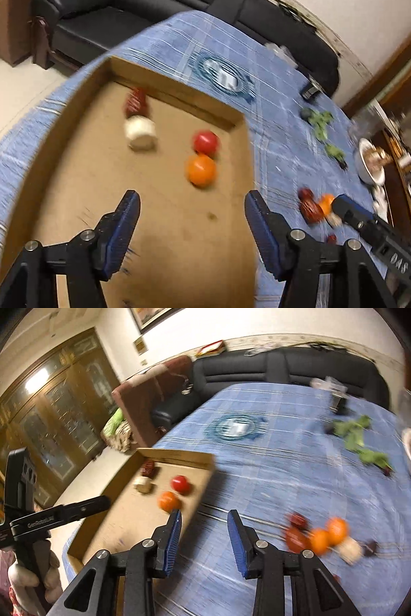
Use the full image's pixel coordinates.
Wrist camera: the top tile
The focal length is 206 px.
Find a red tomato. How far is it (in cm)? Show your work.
Position in the image: (206, 142)
Endpoints: (192, 138), (218, 146)
Span in the image = √((218 - 192)² + (146 - 138)²) = 27 px
Real span ≈ 3.2 cm
Depth = focal length · real span / span in the image = 206 · 3.2 / 27 = 24.4 cm
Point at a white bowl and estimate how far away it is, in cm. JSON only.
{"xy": [368, 162], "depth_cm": 43.7}
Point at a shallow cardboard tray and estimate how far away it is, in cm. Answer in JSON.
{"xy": [87, 122], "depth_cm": 20.2}
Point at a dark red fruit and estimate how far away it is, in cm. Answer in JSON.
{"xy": [136, 102], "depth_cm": 21.6}
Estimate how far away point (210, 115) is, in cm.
28.3
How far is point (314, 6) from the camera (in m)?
1.07
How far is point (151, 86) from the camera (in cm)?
25.5
